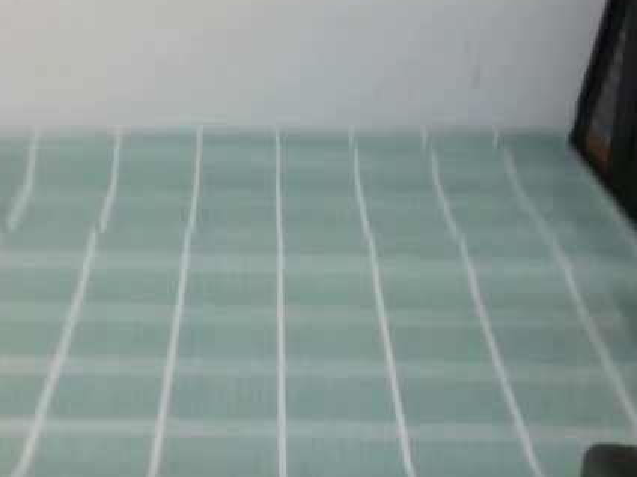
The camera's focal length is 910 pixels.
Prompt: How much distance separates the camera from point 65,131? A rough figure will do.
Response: Approximately 606 millimeters

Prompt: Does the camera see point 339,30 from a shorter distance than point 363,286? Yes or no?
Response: No

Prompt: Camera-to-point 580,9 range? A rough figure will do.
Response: Approximately 601 millimeters

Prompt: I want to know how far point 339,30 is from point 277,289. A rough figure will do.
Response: Approximately 204 millimeters

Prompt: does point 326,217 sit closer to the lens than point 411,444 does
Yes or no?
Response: No

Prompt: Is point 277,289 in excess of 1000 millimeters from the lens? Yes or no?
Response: No

